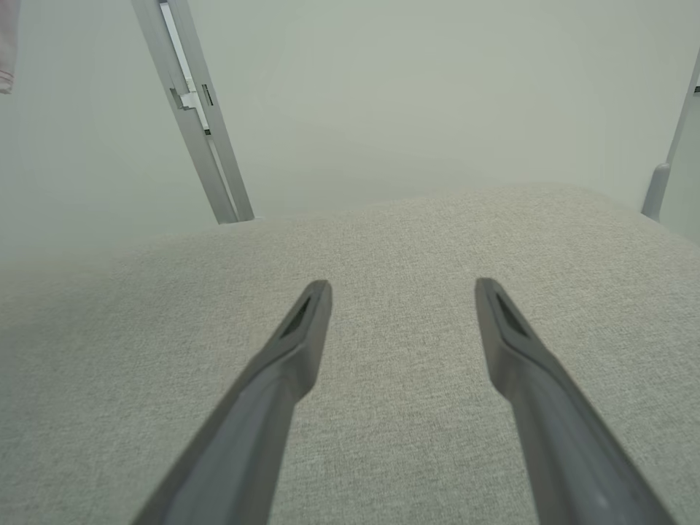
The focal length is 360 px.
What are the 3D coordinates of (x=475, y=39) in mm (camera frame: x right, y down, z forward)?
(222, -397, 617)

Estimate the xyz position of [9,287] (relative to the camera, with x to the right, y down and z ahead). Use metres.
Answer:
(-0.349, 0.026, 0.395)

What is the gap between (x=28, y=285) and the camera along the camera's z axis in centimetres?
39.3

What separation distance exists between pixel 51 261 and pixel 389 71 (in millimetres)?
571

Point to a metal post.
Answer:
(195, 126)

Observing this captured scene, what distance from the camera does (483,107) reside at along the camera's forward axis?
677 mm

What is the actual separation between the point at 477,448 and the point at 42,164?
867mm

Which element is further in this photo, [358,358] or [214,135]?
[214,135]

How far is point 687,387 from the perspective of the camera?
0.184 metres

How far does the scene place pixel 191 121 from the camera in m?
0.681

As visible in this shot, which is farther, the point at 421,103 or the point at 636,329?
the point at 421,103

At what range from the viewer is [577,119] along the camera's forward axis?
2.267 ft

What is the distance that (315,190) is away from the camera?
754mm

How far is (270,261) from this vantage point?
0.357 meters

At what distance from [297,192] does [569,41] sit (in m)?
0.592

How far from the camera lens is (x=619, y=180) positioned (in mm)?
763

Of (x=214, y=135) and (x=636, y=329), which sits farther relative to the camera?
(x=214, y=135)
